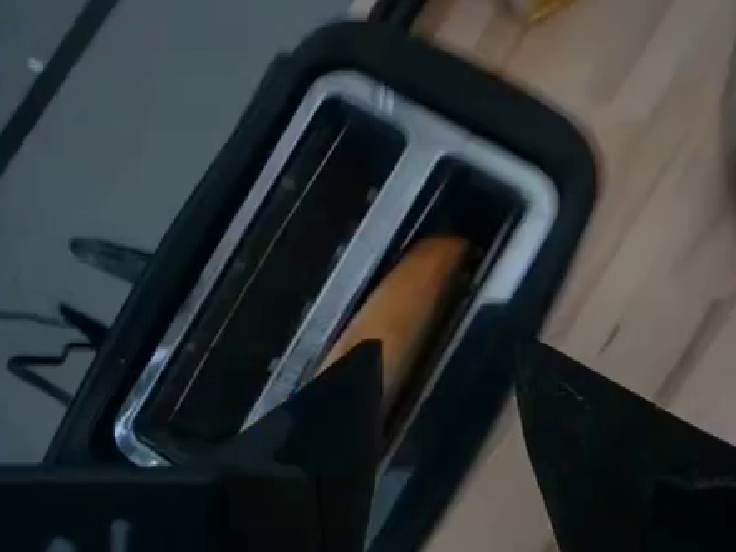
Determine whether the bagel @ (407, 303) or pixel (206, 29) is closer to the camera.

the bagel @ (407, 303)

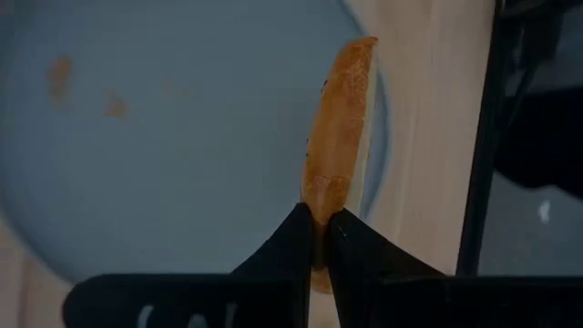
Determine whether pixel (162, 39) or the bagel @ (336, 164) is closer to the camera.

the bagel @ (336, 164)

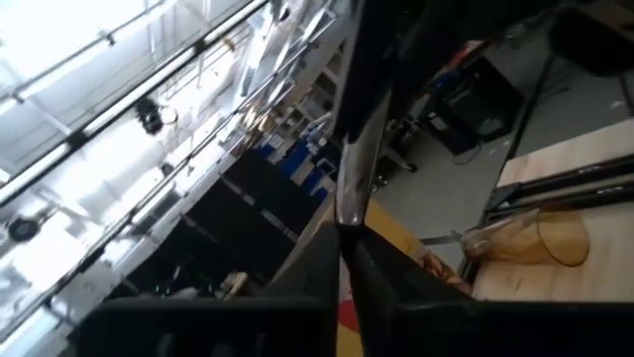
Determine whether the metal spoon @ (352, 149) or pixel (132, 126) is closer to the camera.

the metal spoon @ (352, 149)

